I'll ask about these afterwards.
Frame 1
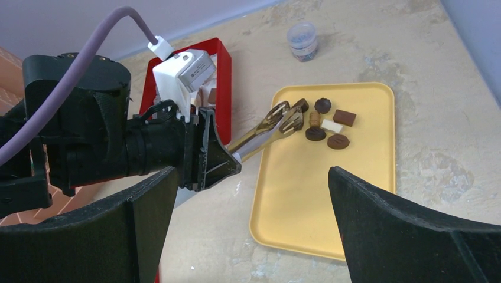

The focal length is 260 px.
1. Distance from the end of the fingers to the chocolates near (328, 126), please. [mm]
327
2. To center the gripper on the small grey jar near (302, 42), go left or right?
right
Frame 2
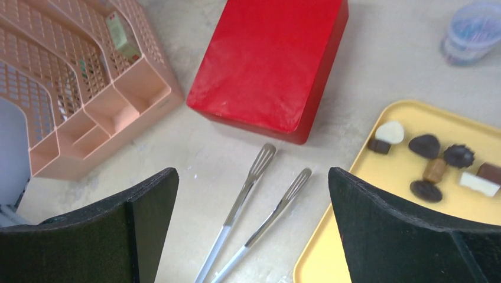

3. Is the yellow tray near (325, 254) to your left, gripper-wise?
No
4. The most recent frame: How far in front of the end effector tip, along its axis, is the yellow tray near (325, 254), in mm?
21
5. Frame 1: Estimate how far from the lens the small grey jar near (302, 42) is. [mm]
510
